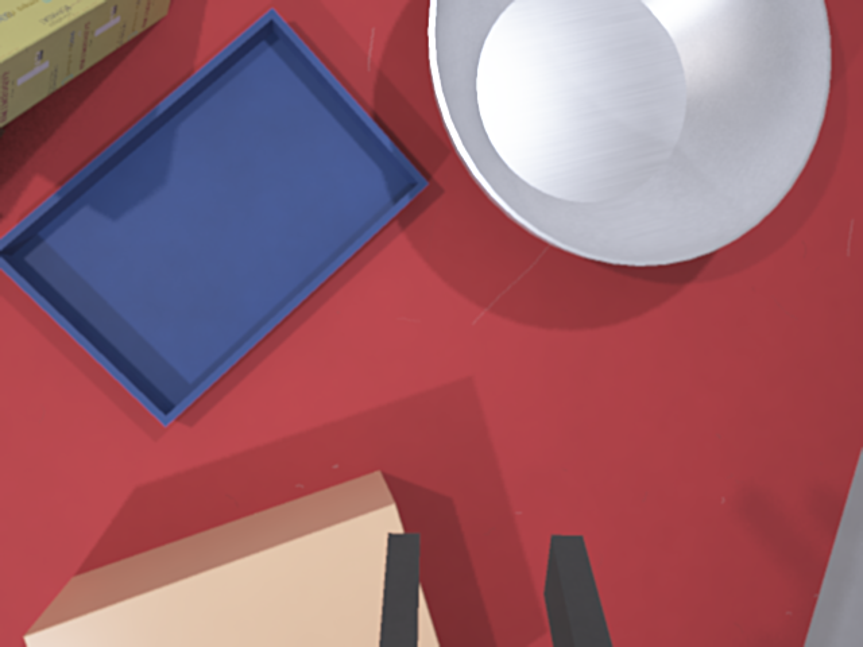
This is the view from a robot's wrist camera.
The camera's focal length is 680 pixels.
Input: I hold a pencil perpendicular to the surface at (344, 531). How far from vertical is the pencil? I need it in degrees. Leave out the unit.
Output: 1
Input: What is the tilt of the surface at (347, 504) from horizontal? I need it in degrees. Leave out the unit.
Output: 90
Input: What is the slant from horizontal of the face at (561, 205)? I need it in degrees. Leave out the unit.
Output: 46
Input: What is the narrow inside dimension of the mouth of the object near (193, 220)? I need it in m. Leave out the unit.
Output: 0.12
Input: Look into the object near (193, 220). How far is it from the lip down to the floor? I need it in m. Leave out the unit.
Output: 0.02
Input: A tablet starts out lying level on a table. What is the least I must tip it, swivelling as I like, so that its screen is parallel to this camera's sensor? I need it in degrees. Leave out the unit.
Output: 11
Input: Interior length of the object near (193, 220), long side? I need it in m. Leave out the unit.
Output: 0.19
